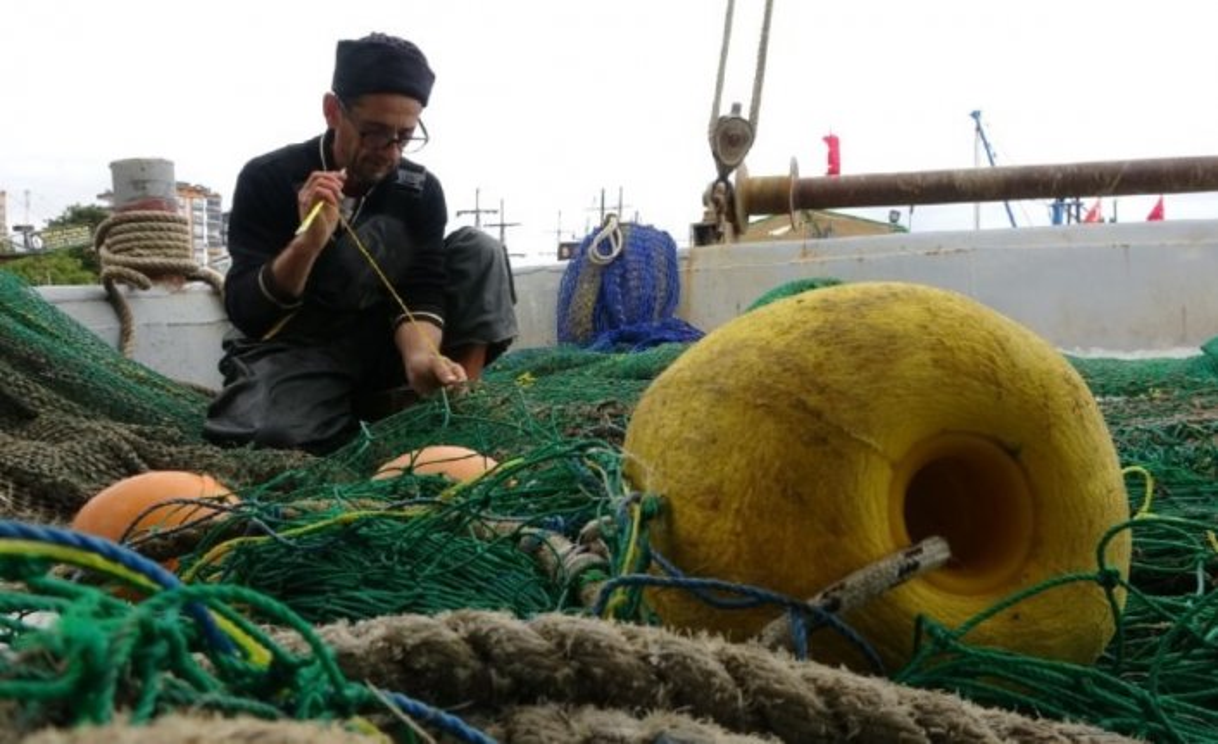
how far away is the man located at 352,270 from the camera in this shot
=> 432.0 centimeters
